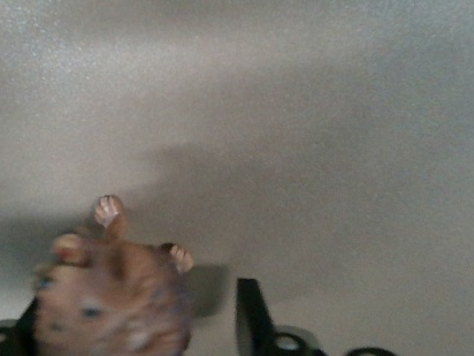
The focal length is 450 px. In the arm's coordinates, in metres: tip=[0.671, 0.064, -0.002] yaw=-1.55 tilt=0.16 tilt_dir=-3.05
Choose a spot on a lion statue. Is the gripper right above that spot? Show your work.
Lion statue: pixel (114, 322)
Spot straight below the gripper: (152, 314)
Error right in the picture ≈ -0.002 m
Error up in the picture ≈ 0.048 m
Picture right, in the arm's axes = (cos(yaw), sin(yaw)) = (cos(-1.55), sin(-1.55)) = (0.021, -1.000)
Picture up, in the arm's axes = (-sin(yaw), cos(yaw)) = (1.000, 0.021)
Move = error right × picture right + error up × picture up = -0.002 × (0.021, -1.000) + 0.048 × (1.000, 0.021) = (0.048, 0.003) m
New position = tip + move = (0.671, 0.064) + (0.048, 0.003) = (0.719, 0.067) m
Length of the move = √(0.048² + 0.003²) = 0.048 m
Lined up (within 0.02 m)? 0.048 ≥ 0.02, so no
